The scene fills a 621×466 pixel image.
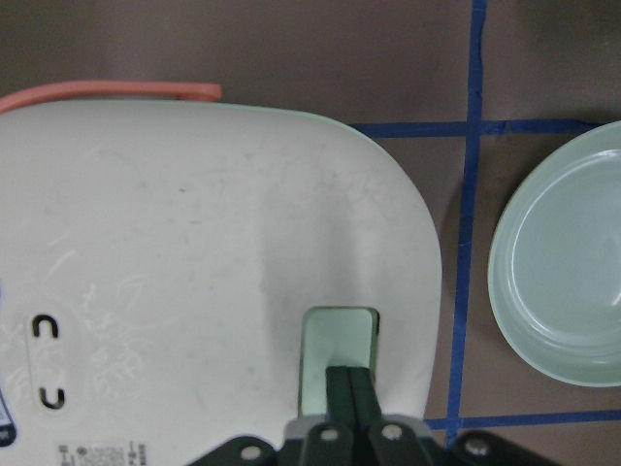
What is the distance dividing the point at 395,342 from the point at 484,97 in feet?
0.72

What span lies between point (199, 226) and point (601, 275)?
318mm

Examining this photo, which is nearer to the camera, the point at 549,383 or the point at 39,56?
the point at 39,56

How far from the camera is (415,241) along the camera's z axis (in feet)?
0.49

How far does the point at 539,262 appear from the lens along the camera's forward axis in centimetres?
32.7

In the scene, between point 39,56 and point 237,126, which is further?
point 39,56

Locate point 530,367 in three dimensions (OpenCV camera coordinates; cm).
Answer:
(17.2, 11.1, 36.0)

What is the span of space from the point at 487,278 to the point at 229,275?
0.26 meters

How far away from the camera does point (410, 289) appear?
15.1 centimetres

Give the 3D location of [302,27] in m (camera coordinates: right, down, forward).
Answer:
(-0.009, -0.132, 0.293)

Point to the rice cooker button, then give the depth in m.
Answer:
[335,335], 0.149 m

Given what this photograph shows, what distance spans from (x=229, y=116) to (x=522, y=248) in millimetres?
257

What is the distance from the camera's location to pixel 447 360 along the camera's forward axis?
35.6cm

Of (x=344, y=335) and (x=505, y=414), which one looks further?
(x=505, y=414)

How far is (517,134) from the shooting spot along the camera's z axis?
1.035 feet

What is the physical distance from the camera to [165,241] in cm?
13.7

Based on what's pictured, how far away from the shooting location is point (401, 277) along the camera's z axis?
149mm

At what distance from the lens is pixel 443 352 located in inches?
13.93
